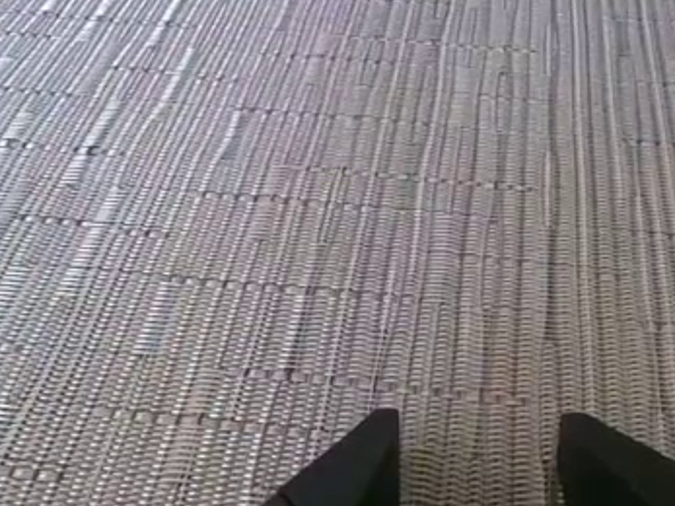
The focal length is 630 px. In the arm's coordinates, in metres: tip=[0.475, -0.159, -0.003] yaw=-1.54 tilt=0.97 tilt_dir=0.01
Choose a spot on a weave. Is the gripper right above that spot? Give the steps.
Weave: at (473, 370)
Where the gripper would land: (470, 475)
Gap right in the picture ≈ 0.002 m
Gap up in the picture ≈ 0.024 m
Picture right, in the arm's axes = (cos(yaw), sin(yaw)) = (cos(-1.54), sin(-1.54)) = (0.031, -1.000)
Picture up, in the arm's axes = (-sin(yaw), cos(yaw)) = (1.000, 0.031)
Move = gap right · picture right + gap up · picture up = 0.002 · (0.031, -1.000) + 0.024 · (1.000, 0.031) = (0.024, -0.001) m
Goal = tip + move = (0.475, -0.159) + (0.024, -0.001) = (0.499, -0.160) m
Length of the move = √(0.024² + (-0.001)²) = 0.024 m
Lined up (within 0.02 m)? 0.024 ≥ 0.02, so no
